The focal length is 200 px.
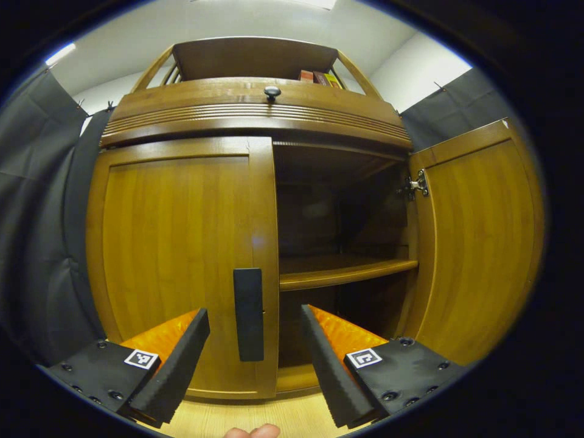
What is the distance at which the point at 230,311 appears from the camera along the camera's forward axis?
218 millimetres

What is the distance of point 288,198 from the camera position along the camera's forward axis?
2.081ft

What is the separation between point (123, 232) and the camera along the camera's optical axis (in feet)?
0.612

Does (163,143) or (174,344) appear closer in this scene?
(174,344)

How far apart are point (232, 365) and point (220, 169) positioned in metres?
0.330

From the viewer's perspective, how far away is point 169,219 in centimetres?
21.0

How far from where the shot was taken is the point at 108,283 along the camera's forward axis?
0.548 feet

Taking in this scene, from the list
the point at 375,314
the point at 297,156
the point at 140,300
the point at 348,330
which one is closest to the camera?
the point at 348,330

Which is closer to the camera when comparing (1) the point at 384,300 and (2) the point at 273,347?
(2) the point at 273,347

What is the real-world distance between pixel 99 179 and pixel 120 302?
21.5cm

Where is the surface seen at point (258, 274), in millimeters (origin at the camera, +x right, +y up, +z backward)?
(-34, -67, -197)

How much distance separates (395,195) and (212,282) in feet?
1.289

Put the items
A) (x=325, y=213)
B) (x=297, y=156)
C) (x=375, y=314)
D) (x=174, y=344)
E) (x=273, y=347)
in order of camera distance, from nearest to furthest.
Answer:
(x=174, y=344), (x=273, y=347), (x=297, y=156), (x=375, y=314), (x=325, y=213)

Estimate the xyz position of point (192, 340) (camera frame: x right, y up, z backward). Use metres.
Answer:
(-0.059, -0.090, -0.090)

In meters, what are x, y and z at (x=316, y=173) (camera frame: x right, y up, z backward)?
(0.064, 0.130, -0.485)

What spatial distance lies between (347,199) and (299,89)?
41.7 cm

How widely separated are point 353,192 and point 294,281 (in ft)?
1.364

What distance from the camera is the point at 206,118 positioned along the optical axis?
0.229 m

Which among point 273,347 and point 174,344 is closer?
point 174,344

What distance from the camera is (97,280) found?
158mm

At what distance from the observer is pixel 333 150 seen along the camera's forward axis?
1.003 feet

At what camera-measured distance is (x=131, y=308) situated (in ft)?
0.574

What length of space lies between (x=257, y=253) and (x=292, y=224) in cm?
40.5
